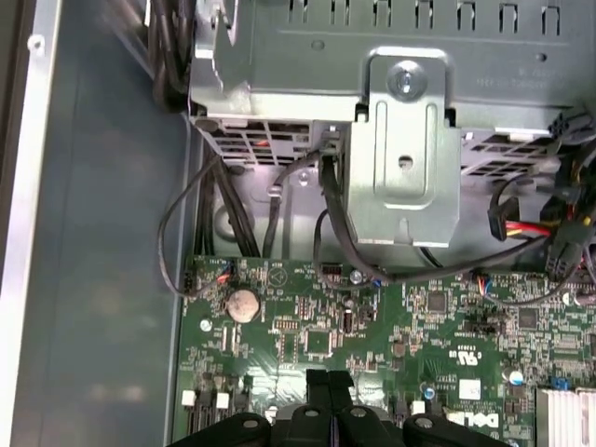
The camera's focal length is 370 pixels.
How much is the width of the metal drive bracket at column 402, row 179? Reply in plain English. The span of the metal drive bracket at column 402, row 179 from edge to edge is 4.8 cm.
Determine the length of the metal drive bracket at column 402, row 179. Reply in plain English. The longest side of the metal drive bracket at column 402, row 179 is approximately 8.7 cm.
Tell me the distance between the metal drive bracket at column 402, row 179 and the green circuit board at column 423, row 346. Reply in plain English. A straight line from the metal drive bracket at column 402, row 179 to the green circuit board at column 423, row 346 would be 12.6 cm long.
